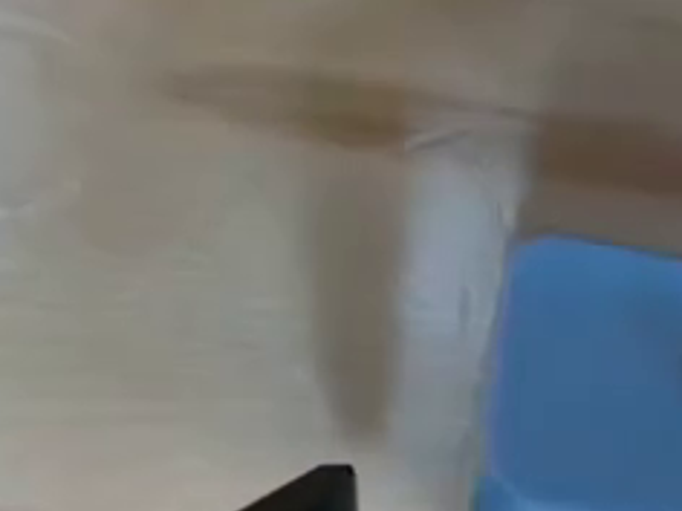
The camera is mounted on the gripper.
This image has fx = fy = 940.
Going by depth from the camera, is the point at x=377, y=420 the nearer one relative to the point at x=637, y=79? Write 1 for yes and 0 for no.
0
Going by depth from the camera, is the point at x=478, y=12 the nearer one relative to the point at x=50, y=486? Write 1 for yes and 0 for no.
1
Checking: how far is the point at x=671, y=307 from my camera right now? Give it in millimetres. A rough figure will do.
It's roughly 77mm from the lens.
